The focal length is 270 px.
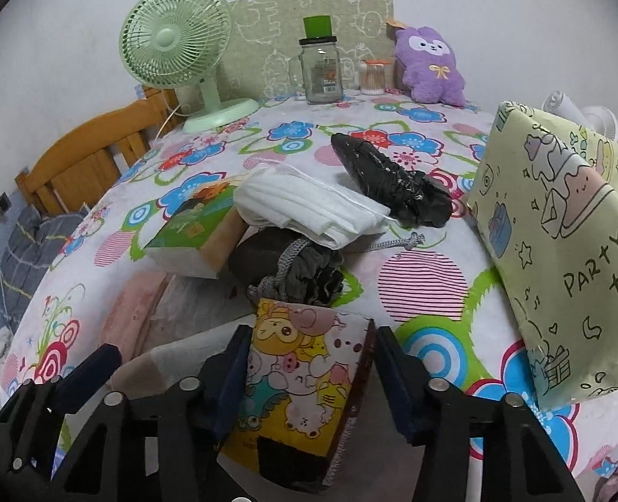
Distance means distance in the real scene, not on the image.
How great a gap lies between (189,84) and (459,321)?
0.53m

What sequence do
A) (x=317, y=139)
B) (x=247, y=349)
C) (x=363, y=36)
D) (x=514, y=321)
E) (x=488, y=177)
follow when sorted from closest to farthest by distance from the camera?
(x=247, y=349) < (x=514, y=321) < (x=488, y=177) < (x=317, y=139) < (x=363, y=36)

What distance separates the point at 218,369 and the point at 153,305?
0.364ft

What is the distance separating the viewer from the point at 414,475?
0.258ft

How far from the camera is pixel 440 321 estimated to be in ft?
0.43

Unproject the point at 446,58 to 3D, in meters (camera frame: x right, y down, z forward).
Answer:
(0.278, -0.401, 0.392)

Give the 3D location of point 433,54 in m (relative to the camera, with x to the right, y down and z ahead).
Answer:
(0.248, -0.403, 0.391)

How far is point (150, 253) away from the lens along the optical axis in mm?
143

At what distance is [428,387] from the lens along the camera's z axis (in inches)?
2.75

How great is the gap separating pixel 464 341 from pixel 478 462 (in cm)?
6.6

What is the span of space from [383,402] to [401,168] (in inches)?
5.78

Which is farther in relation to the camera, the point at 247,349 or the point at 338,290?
the point at 338,290

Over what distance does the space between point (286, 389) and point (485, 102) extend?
801 millimetres

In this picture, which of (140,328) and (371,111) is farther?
(371,111)

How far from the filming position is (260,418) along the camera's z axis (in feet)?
0.27

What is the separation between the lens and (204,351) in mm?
121

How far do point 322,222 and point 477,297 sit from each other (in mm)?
105

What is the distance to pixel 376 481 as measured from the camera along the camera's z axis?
0.08m

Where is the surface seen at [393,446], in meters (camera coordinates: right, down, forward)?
(0.037, 0.086, 0.091)

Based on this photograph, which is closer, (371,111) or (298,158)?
(298,158)

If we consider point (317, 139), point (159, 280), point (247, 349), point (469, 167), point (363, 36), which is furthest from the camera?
point (363, 36)

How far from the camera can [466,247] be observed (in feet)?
0.55

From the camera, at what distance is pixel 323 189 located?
13.5 cm
